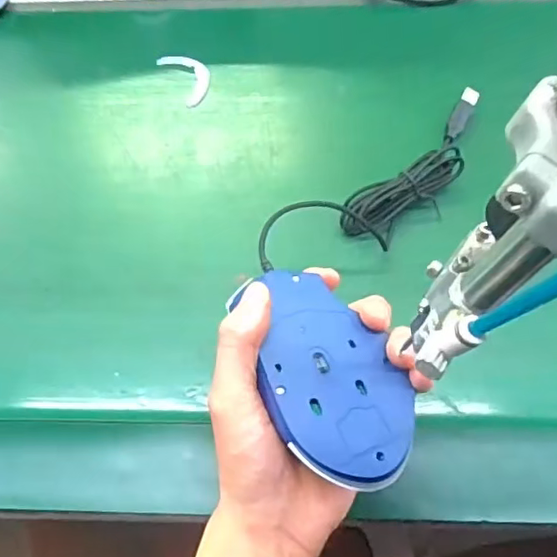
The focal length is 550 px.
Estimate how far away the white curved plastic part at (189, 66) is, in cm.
48.7
